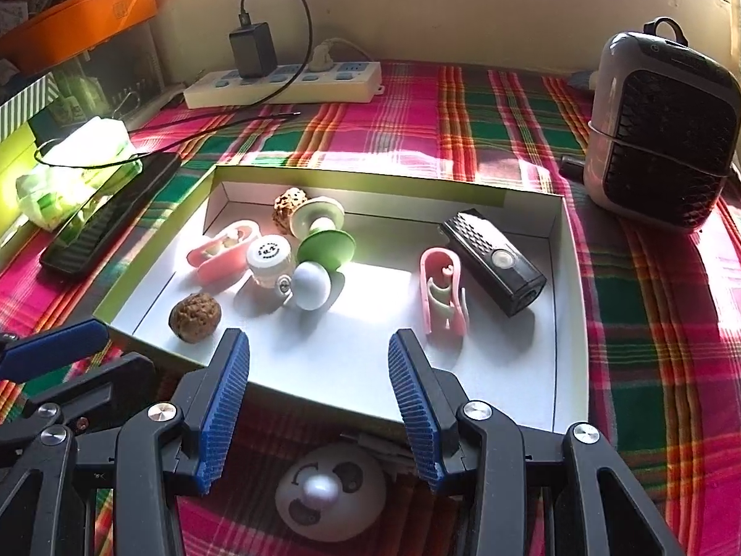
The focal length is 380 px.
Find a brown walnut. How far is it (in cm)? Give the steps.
Pixel: (194, 315)
Edge pixels: (179, 301), (212, 334)
Apparent span = √((212 - 179)² + (334 - 301)²) = 47 px
Real span ≈ 2.5 cm
Distance = focal length · real span / apparent span = 380 · 2.5 / 47 = 20.2 cm
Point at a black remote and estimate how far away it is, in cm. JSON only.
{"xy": [493, 261], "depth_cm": 18.3}
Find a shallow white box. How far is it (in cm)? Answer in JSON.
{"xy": [569, 322], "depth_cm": 15.2}
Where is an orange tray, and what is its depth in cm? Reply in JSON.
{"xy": [77, 20], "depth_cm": 35.5}
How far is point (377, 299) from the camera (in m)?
0.21
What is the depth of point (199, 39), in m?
0.54
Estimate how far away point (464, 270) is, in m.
0.21
